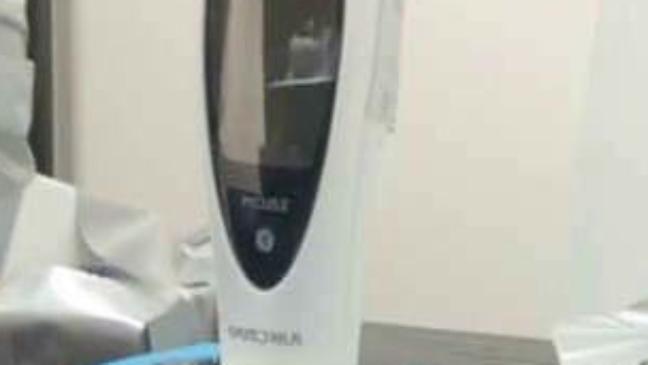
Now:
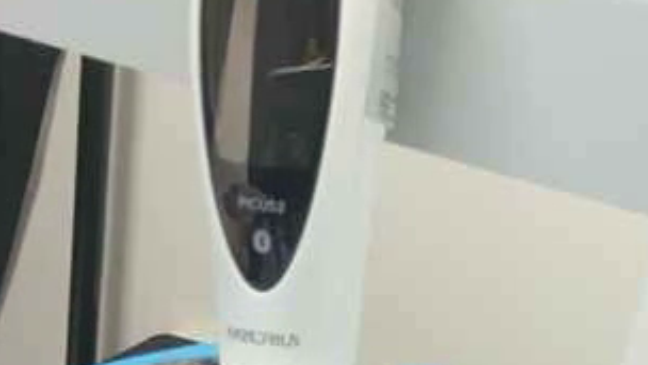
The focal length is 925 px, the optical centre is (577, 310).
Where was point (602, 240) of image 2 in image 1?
[533, 179]
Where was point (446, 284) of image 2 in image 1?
[392, 250]
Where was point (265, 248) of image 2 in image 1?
moved
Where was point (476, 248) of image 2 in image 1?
[416, 209]
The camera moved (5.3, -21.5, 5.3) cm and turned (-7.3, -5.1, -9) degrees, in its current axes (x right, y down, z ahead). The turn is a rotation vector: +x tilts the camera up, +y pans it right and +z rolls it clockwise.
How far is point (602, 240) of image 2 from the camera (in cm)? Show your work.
Match in image 1: (533, 179)
Lens distortion: small
Corrected for the turn = (533, 179) rotated by (7.3, 5.1, 9) degrees = (646, 57)
Disparity in y = 57 − 240 = -183 px
Pixels from centre = 57 − 310 = -253 px
Depth = (focal length × move down − pixels from centre × move ahead) ÷ disparity = (925 × (-21.5) − (-253) × 5.3) ÷ (-183) = (-19887.5 − (-1340.9)) ÷ (-183) = -18546.6 ÷ (-183) = 101.3 cm
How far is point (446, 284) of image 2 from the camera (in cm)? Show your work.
Match in image 1: (392, 250)
Lens distortion: small
Corrected for the turn = (392, 250) rotated by (7.3, 5.1, 9) degrees = (494, 110)
Disparity in y = 110 − 284 = -174 px
Pixels from centre = 110 − 310 = -200 px
Depth = (focal length × move down − pixels from centre × move ahead) ÷ disparity = (925 × (-21.5) − (-200) × 5.3) ÷ (-174) = (-19887.5 − (-1060)) ÷ (-174) = -18827.5 ÷ (-174) = 108.2 cm
